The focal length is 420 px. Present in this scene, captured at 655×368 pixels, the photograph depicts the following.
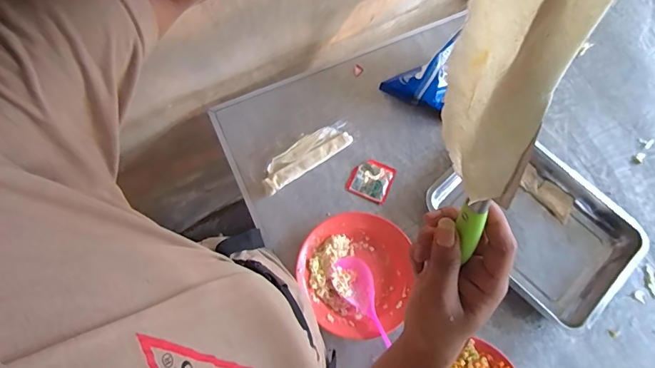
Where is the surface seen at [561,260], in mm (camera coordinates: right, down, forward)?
(428, 140, 762)

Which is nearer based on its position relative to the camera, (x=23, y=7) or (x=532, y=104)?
(x=532, y=104)

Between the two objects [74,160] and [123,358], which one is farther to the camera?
[74,160]

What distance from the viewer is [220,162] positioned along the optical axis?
1.123 metres

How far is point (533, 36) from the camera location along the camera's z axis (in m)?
0.202

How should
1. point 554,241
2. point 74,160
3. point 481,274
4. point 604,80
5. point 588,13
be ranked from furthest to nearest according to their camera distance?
point 604,80, point 554,241, point 481,274, point 74,160, point 588,13

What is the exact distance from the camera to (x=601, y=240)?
2.555ft

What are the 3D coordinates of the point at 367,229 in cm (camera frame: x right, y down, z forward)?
(7.4, 8.3, 76.3)

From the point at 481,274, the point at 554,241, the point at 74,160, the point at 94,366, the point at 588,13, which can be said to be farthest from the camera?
the point at 554,241

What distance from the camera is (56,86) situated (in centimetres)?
24.5

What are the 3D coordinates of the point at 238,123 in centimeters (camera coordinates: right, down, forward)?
(-17.7, -12.0, 83.2)

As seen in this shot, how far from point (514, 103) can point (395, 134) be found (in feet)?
2.022

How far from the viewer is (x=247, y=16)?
0.672 meters

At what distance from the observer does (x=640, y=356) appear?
711mm

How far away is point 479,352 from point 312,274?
305 millimetres

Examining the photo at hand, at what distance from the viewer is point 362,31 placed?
2.911 ft

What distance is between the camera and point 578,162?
822 mm

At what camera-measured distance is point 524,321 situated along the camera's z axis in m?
0.729

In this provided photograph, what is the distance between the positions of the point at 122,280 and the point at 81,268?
0.027 metres

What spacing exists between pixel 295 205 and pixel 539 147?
492mm

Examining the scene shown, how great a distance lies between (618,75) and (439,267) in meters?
0.821

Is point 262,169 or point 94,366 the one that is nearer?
point 94,366

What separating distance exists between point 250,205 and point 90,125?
20.28 inches
